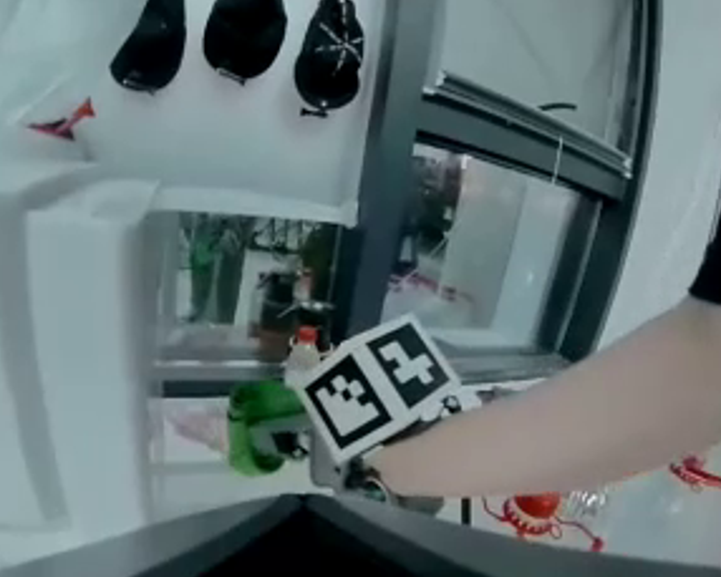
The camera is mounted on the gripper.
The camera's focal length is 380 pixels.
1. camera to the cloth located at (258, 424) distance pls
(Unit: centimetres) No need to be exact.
The cloth located at (258, 424) has a depth from the camera of 33 cm.
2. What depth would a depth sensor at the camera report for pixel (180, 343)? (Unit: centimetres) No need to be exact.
Measured from the camera, pixel (180, 343) is 84 cm away.
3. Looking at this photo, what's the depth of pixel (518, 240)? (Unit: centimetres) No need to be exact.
The camera is separated from pixel (518, 240) by 112 cm.
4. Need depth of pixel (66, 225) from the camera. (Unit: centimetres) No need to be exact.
The z-distance from the camera to pixel (66, 225) is 7 cm.
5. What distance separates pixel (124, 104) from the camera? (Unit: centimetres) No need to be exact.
In camera coordinates, pixel (124, 104) has a depth of 58 cm.
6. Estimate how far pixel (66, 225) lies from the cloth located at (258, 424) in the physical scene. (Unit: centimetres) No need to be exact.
Measured point to point, the cloth located at (258, 424) and pixel (66, 225) are 30 cm apart.
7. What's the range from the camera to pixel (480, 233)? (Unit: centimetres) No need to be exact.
Pixel (480, 233) sits 104 cm from the camera.
